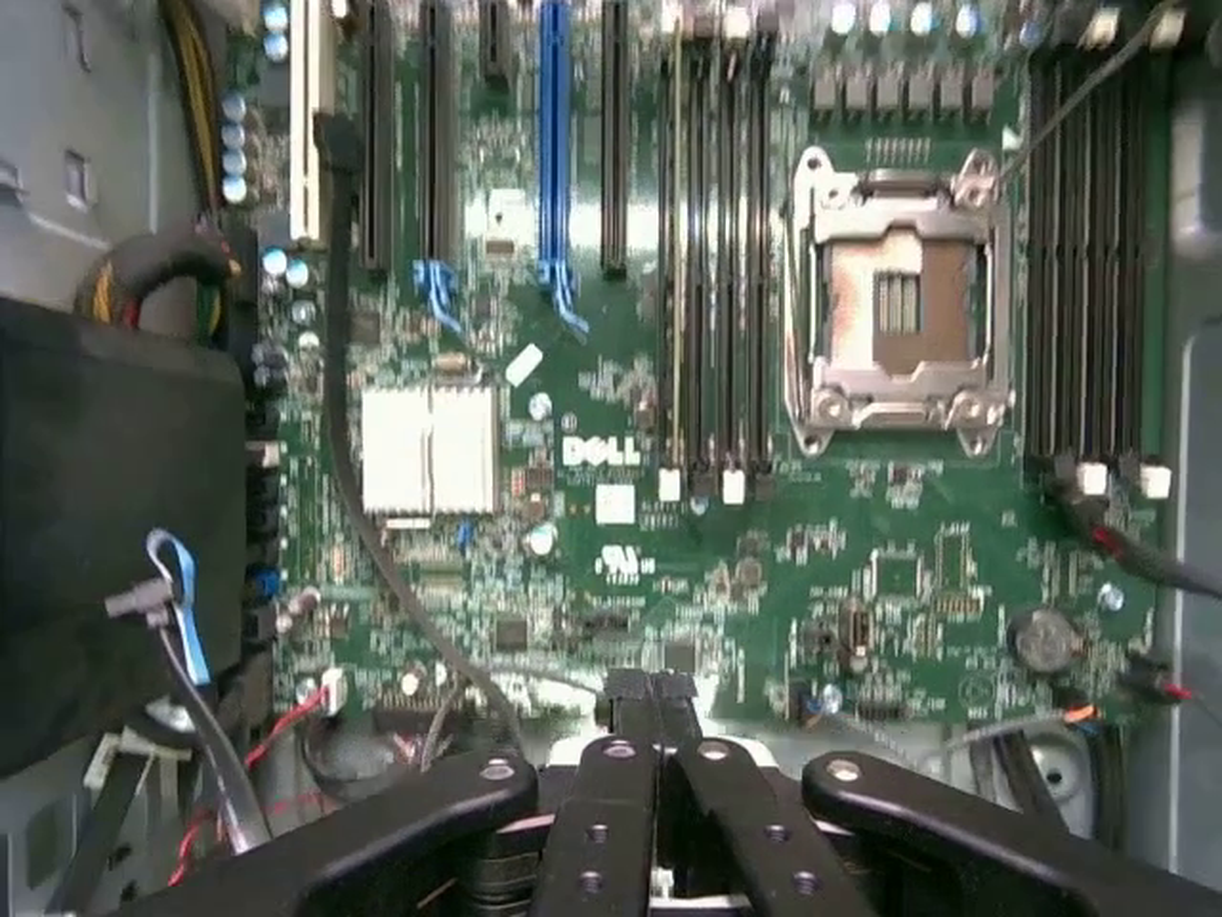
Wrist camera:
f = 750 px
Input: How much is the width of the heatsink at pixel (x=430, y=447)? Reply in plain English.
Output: Edge to edge, the heatsink at pixel (x=430, y=447) spans 4.5 centimetres.
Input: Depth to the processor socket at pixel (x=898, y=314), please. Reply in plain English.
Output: The image puts the processor socket at pixel (x=898, y=314) at a depth of 25.4 centimetres.
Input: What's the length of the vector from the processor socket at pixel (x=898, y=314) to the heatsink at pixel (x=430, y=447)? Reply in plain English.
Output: The vector from the processor socket at pixel (x=898, y=314) to the heatsink at pixel (x=430, y=447) has a length of 16.5 centimetres.
